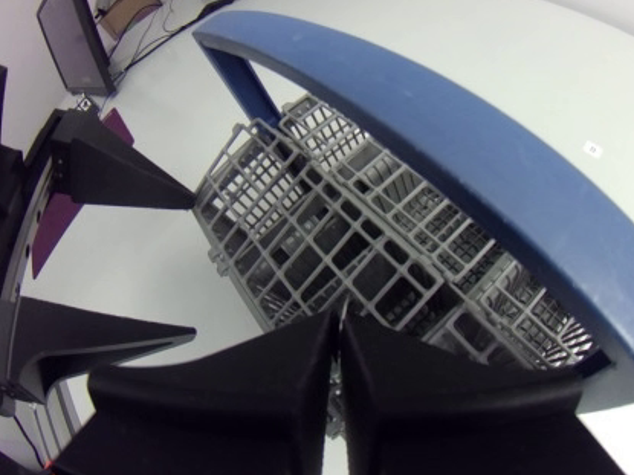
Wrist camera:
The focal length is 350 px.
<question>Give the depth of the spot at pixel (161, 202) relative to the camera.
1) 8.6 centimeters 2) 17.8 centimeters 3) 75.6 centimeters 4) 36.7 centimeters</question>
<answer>2</answer>
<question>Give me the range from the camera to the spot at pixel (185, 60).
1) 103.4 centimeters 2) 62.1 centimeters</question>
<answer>2</answer>
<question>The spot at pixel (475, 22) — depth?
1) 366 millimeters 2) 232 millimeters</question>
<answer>1</answer>
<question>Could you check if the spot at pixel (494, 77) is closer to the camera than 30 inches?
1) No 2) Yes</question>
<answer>2</answer>
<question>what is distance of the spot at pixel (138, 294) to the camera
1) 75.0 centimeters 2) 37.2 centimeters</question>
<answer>2</answer>
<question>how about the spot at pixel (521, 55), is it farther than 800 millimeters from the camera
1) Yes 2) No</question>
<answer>2</answer>
